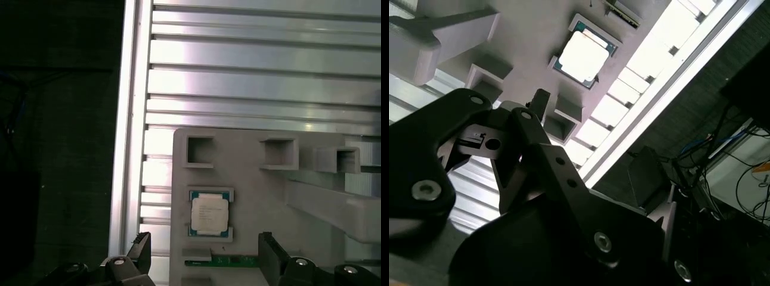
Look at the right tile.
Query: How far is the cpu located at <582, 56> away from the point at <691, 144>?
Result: 124.7 centimeters
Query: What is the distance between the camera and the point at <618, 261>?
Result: 6.5 centimeters
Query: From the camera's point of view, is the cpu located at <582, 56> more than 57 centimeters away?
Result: no
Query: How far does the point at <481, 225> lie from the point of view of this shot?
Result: 43.4 centimeters
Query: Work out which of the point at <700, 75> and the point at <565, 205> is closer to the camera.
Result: the point at <565, 205>
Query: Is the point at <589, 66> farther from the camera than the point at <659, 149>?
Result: no
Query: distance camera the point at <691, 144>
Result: 131.8 centimeters
